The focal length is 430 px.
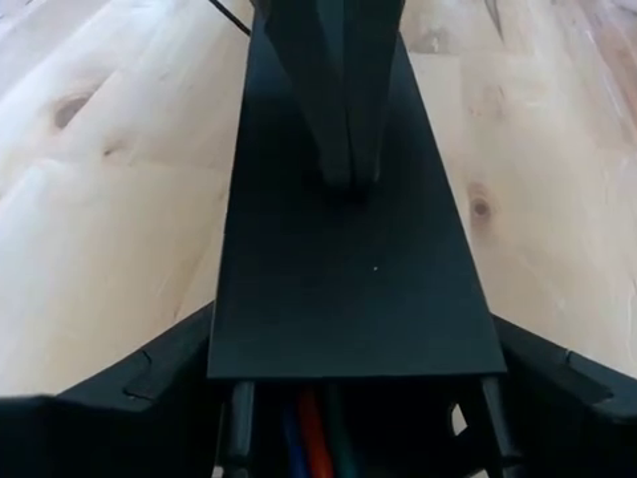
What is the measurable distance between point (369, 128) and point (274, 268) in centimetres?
4.0

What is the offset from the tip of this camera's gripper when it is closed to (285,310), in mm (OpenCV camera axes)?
(-13, -6, -27)

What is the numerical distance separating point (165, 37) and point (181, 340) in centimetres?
22.8

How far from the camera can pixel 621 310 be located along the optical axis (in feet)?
0.409

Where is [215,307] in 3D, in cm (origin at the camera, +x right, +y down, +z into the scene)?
(-2.0, 1.3, 8.2)

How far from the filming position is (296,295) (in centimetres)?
8.5

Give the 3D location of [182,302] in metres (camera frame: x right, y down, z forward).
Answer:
(-0.041, 0.019, 0.128)

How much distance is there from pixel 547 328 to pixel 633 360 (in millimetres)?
22

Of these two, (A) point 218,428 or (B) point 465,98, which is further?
(B) point 465,98

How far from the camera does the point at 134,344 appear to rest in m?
0.120

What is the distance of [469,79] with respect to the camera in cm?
21.6

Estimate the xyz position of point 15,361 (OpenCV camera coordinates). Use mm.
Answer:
(-86, 35, 118)

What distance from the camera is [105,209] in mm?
156

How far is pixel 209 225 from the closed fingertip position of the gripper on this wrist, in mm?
64

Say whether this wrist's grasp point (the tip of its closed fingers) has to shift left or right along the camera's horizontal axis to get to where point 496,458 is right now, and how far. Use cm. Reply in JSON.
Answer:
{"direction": "right", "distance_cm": 2.5}

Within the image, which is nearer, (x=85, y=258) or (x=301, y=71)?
(x=301, y=71)

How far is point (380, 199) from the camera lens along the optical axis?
0.333 ft

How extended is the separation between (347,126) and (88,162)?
0.410 ft

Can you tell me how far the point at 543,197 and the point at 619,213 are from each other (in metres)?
0.025

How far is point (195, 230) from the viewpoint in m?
0.146

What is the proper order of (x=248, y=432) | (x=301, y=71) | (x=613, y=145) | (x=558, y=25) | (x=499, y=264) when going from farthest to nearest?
1. (x=558, y=25)
2. (x=613, y=145)
3. (x=499, y=264)
4. (x=301, y=71)
5. (x=248, y=432)

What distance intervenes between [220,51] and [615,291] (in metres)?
0.213

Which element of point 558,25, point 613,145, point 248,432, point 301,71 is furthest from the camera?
point 558,25

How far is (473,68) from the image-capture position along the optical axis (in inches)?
8.77

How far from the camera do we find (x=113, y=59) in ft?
0.754

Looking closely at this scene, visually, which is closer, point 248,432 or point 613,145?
point 248,432

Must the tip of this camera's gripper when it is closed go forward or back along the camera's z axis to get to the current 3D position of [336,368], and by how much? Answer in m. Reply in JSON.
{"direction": "back", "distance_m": 0.034}
